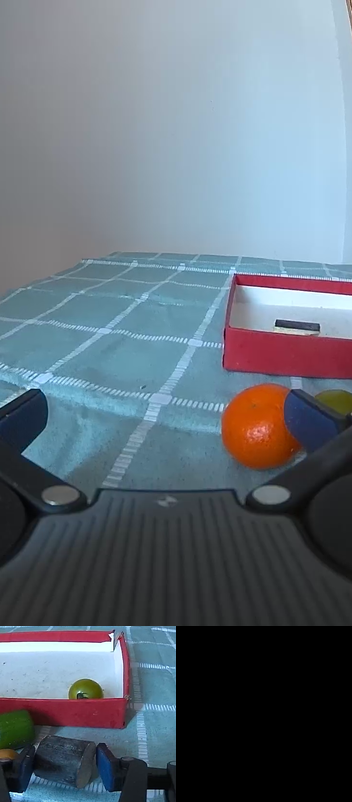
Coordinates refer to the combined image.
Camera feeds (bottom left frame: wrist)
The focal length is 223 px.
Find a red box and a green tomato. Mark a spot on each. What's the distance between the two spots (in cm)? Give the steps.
Red box: at (8, 706), depth: about 19.9 cm
Green tomato: at (85, 690), depth: about 20.8 cm
Gap across the image: about 7.3 cm
Depth gap = 20.8 - 19.9 = 0.9 cm
Total distance = sqrt(gap across the image^2 + depth gap^2) = sqrt(7.3^2 + 0.9^2) = 7.4 cm
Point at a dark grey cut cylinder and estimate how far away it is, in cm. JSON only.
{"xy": [64, 761], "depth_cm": 11.9}
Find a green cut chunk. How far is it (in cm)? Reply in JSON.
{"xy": [14, 729], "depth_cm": 17.6}
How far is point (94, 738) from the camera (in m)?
0.196
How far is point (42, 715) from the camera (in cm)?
20.1
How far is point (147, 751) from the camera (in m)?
0.175
